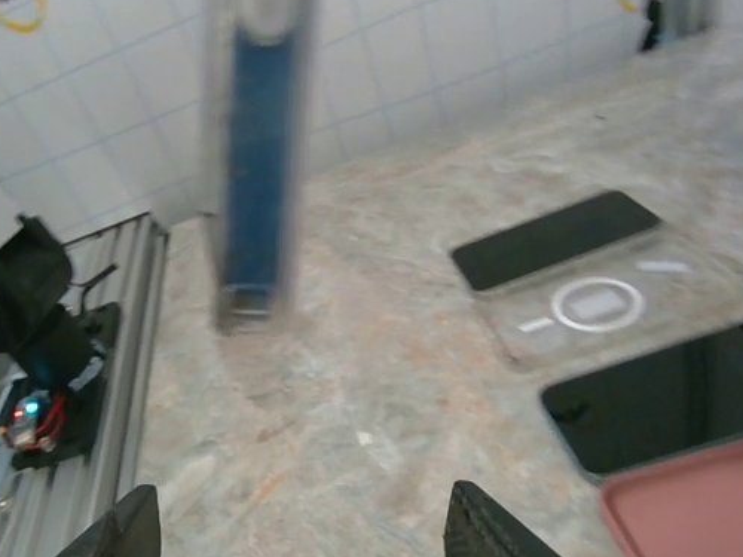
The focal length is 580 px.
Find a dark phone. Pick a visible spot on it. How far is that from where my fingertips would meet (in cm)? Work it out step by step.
Where the fingertips would meet: at (305, 514), depth: about 9.5 cm
Dark phone: at (605, 219), depth: about 44.5 cm
Forward = object depth - fingertip depth = 44.5 - 9.5 = 35.0 cm
Right of the fingertips: about 23.9 cm
Down from the fingertips: about -9.9 cm
Distance = sqrt(forward^2 + right^2 + down^2) = sqrt(35.0^2 + 23.9^2 + (-9.9)^2) = 43.5 cm
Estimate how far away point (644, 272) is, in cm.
39.9
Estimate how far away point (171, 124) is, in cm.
72.5
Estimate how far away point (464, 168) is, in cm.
60.2
